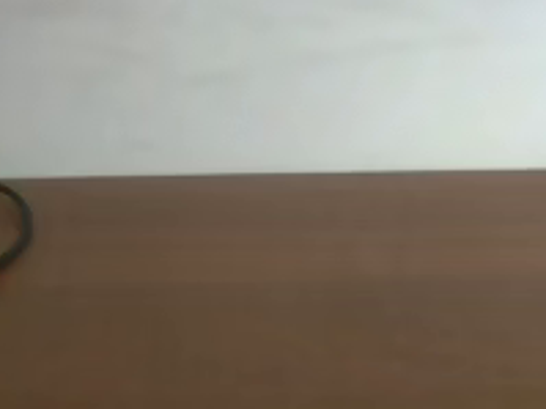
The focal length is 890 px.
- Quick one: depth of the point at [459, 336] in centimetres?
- About 43.9 cm.
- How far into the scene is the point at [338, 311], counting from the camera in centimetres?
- The point at [338, 311] sits about 45.7 cm away.
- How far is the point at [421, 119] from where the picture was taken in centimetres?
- Close to 61.1 cm.
